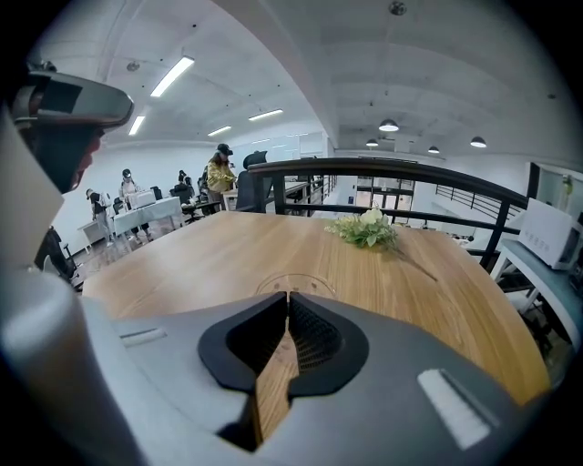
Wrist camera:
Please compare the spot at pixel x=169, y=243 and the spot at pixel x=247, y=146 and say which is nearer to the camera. The spot at pixel x=169, y=243, by the look of it.
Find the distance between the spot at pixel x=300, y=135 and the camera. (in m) Around 4.78 m.
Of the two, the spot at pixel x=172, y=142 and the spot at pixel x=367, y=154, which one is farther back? The spot at pixel x=367, y=154 is the farther one.
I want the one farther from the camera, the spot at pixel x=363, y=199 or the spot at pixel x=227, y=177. It's the spot at pixel x=363, y=199.
